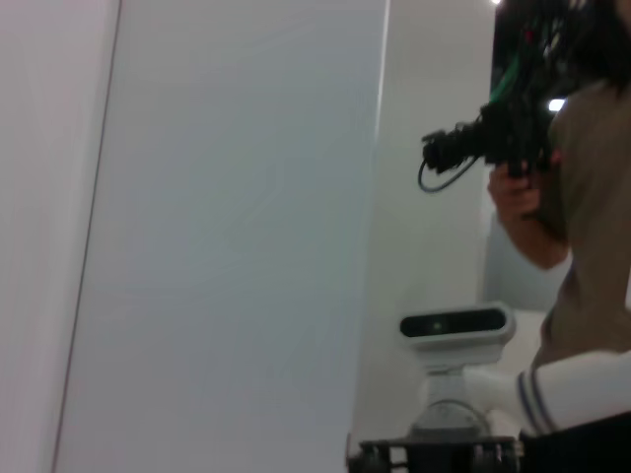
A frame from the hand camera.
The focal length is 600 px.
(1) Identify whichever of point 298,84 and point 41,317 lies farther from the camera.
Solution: point 298,84
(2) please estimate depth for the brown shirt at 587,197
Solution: about 35.9in
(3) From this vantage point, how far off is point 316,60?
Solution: about 32.7in
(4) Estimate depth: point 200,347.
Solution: about 31.0in
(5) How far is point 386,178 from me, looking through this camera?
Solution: about 72.5in
